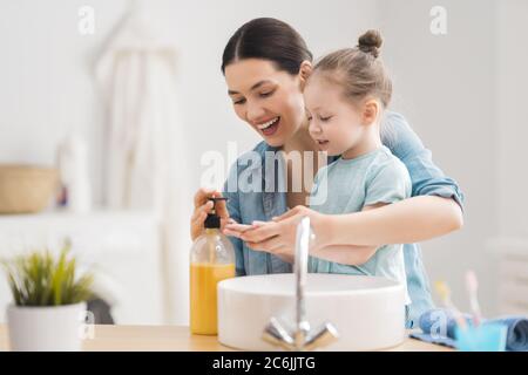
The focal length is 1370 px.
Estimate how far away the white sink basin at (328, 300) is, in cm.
196.1
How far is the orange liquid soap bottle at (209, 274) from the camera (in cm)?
210.9
